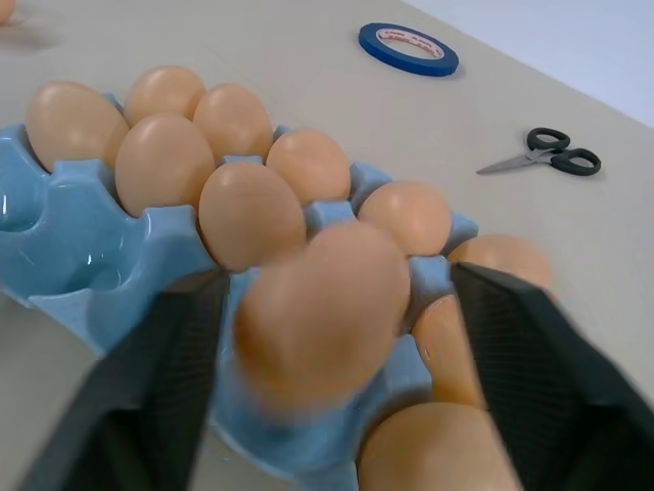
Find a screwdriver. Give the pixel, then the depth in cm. I don't see the screwdriver anywhere in the frame.
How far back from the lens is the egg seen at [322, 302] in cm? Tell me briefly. It's roughly 10.4 cm from the lens.
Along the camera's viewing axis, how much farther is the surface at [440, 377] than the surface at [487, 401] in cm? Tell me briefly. Roughly 4.2 cm farther from the camera.
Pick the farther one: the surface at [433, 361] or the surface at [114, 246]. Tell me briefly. The surface at [114, 246] is farther.
